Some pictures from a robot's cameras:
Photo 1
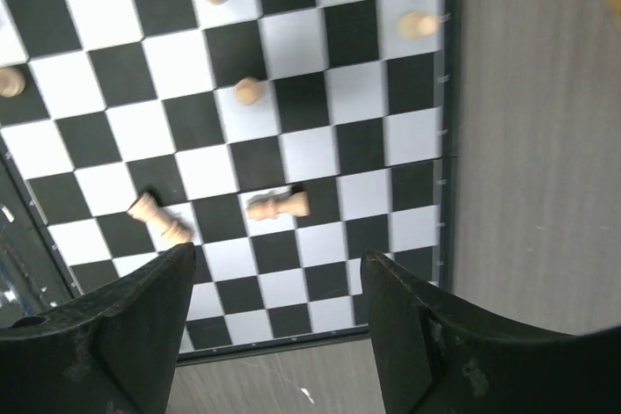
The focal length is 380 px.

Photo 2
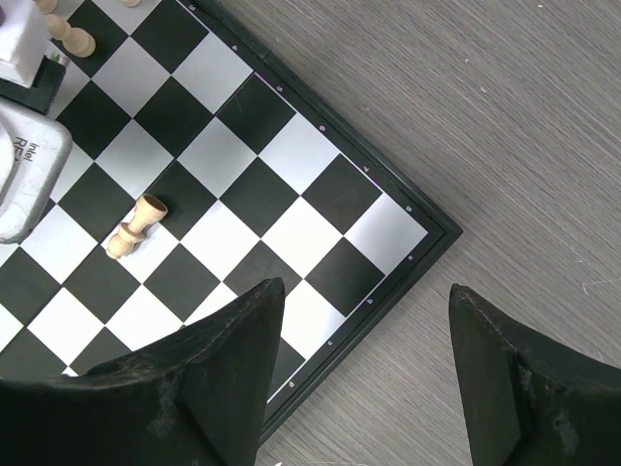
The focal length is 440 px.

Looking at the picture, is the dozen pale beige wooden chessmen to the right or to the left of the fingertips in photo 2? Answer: left
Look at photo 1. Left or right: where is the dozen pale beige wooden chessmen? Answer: left
